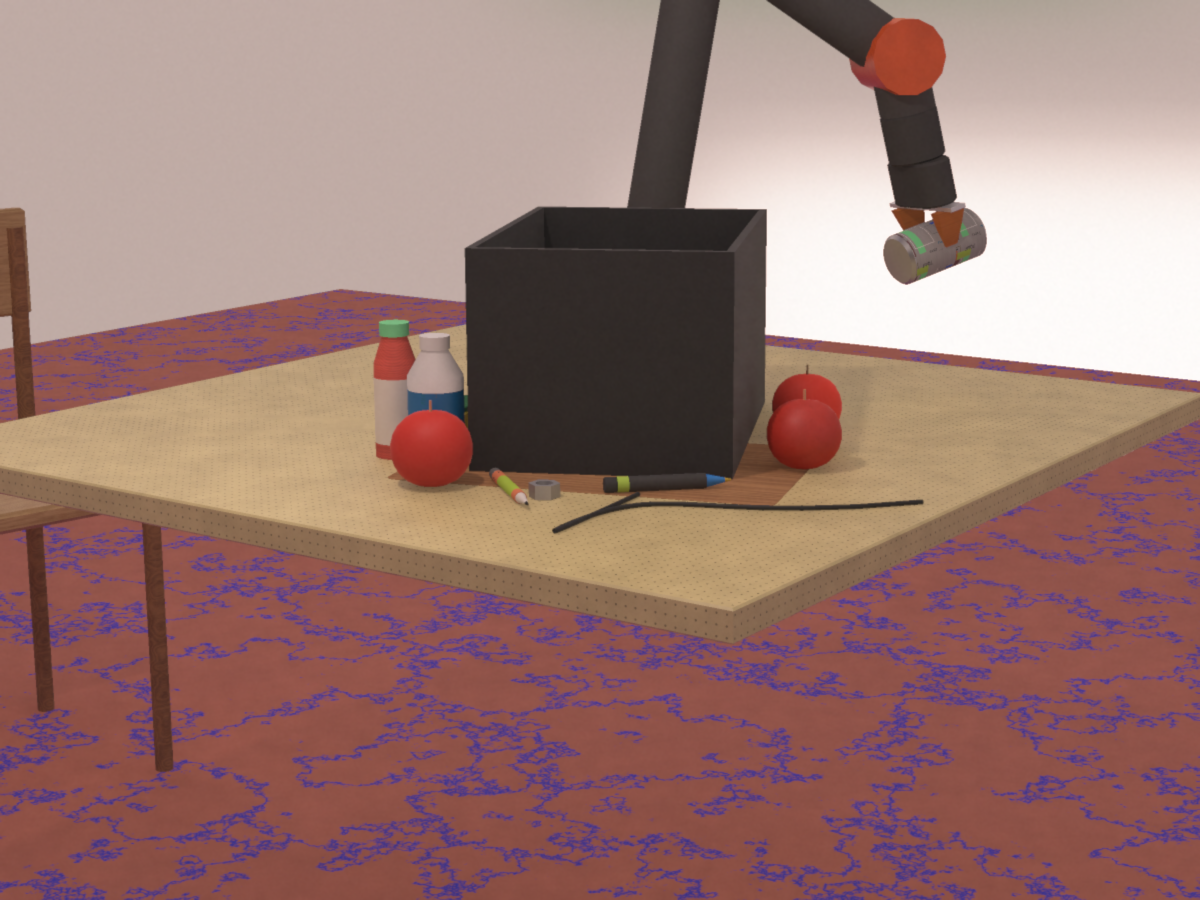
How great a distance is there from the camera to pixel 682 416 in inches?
79.34

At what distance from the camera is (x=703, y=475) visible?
1979 millimetres

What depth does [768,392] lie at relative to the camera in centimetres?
244.6

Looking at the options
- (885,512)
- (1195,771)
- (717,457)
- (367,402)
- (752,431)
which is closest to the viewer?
(885,512)

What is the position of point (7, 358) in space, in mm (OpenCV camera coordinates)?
(-1946, -300, 6885)

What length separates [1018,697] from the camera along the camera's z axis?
3597mm

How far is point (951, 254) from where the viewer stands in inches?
103.88

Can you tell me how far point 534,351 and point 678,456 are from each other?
17.2 centimetres

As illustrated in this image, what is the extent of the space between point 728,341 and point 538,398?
19.4 cm

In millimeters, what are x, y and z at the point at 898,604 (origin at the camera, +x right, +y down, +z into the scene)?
(588, 305, 4133)

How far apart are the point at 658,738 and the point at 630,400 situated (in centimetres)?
148.6

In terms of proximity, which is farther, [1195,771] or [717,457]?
[1195,771]

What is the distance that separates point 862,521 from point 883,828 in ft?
4.23

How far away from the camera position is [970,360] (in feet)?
22.17

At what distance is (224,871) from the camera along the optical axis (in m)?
2.91

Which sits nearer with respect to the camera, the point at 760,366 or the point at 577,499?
the point at 577,499

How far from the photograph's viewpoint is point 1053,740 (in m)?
3.39

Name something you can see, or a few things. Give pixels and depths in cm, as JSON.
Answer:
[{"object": "bottle", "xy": [391, 382], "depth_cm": 209.5}, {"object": "marker", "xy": [660, 482], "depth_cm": 197.0}]
